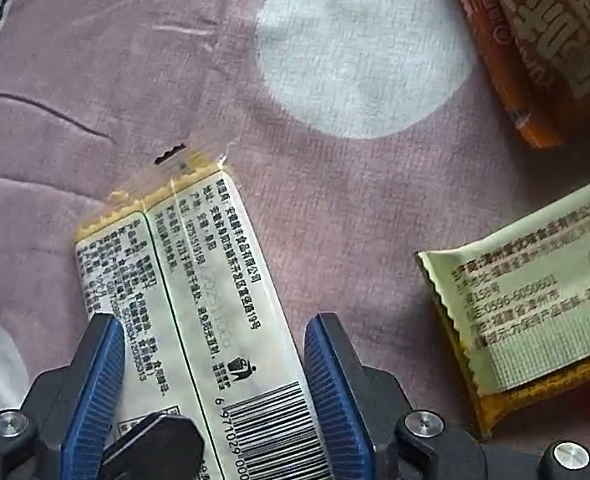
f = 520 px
Calculate the distance from the surface at <34, 136> to the surface at <505, 310>. Give it in centimetres. Number only. -> 16.4
Compare the surface at <505, 310> with the surface at <34, 136>: which one is closer to the camera? -> surface at <505, 310>
Given the surface at <536, 400> and the surface at <419, 90>, return the one closer to the camera. -> surface at <536, 400>
How far is the surface at <505, 232> from me, looking through this camera (centimetres)? Number only. -> 10.4
Give the 3D distance separating the surface at <419, 90> and the surface at <297, 222>. Give it in centimetres. Number only. -> 4.8
Find the real distance, not the image one, between the surface at <536, 400> and the surface at <505, 232>. Give it in centimetres. Number only. -> 3.7
I'd like the distance from the camera to the surface at <297, 222>. Give it in centimetres. Number only. -> 13.4
